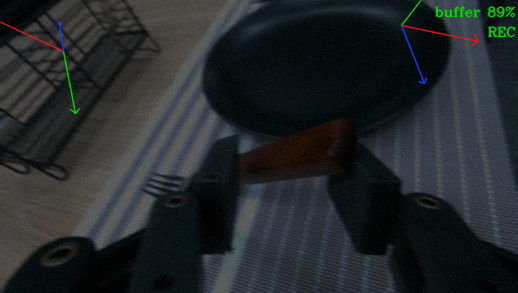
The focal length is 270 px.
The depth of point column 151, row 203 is 22.0 cm.
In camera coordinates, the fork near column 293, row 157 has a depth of 9.7 cm.
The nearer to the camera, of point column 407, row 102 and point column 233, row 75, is point column 407, row 102.
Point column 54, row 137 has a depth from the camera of 30.1 cm.
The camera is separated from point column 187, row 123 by 26.5 cm.
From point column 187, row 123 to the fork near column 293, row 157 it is 19.0 cm.
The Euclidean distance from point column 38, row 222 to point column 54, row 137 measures 10.6 cm.
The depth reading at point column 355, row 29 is 26.5 cm.
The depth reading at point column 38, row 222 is 24.0 cm.
